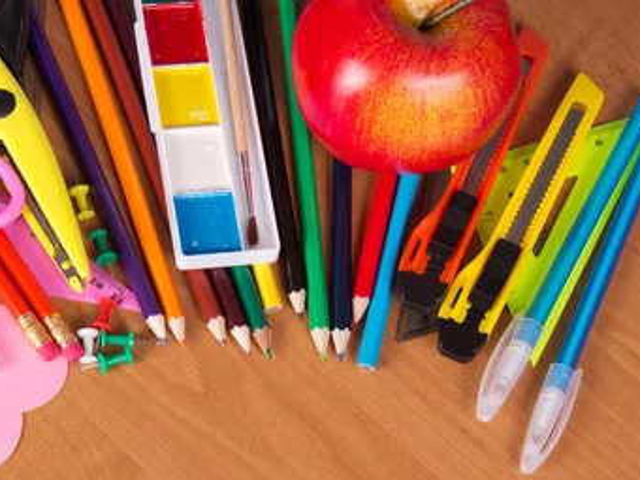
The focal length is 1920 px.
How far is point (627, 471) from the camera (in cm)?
76.3
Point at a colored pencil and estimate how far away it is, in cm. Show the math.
Position in the image: (341, 256)
Edge pixels: (341, 162), (341, 360)
Size in pixels = 360 - 162 = 198 px
Physical size ≈ 7.9 cm
Depth = focal length · physical size / size in pixels = 1920 · 7.9 / 198 = 76.6 cm
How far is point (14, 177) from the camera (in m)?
0.75
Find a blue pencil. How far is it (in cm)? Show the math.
Position in the image: (388, 272)
Edge pixels: (366, 369), (409, 174)
Size in pixels = √((409 - 366)² + (369 - 174)²) = 200 px
Physical size ≈ 8.0 cm
Depth = focal length · physical size / size in pixels = 1920 · 8.0 / 200 = 76.8 cm
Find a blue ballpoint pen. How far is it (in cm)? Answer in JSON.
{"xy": [588, 313], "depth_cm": 76.6}
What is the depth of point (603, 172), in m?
0.78
